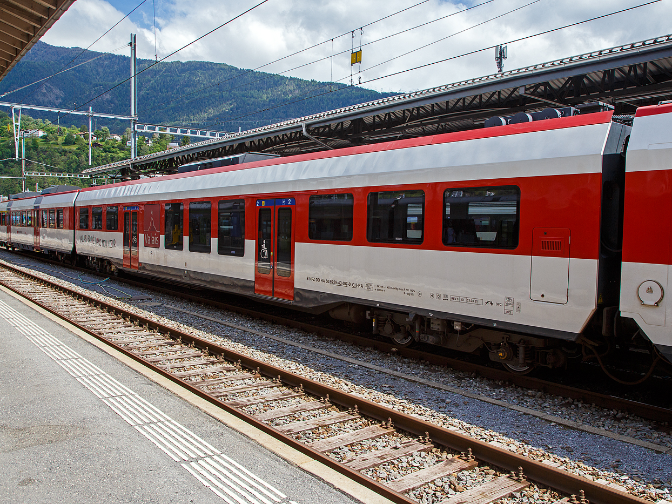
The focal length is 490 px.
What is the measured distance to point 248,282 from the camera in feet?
34.5

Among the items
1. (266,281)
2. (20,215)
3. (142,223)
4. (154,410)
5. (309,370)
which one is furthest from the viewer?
(20,215)

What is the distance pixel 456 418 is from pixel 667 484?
6.51 feet

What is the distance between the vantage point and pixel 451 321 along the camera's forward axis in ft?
23.1

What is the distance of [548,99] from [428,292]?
7.57m

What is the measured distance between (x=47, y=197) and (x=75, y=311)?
15017mm

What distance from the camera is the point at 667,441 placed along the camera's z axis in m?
4.74

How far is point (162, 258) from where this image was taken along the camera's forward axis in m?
13.8

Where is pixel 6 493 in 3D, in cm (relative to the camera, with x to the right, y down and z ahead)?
(-245, 180, 367)

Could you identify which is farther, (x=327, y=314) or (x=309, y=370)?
(x=327, y=314)

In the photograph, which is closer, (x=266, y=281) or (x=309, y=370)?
(x=309, y=370)

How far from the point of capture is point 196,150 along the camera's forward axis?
73.6ft

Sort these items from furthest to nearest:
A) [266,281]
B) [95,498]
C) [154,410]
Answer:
[266,281] → [154,410] → [95,498]

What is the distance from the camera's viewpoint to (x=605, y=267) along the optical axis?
17.6 feet

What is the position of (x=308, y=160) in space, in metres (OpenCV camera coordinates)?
(-0.51, -1.71, 9.15)

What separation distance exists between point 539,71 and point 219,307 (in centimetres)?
902

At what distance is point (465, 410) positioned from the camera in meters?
5.60

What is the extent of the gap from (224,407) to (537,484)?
10.6 feet

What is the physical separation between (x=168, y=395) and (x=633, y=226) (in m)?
5.51

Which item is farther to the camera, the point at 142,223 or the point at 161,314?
the point at 142,223

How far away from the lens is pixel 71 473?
3.96 metres

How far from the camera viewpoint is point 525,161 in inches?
231

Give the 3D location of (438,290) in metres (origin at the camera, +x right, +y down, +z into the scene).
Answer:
(1.44, 0.53, 6.77)
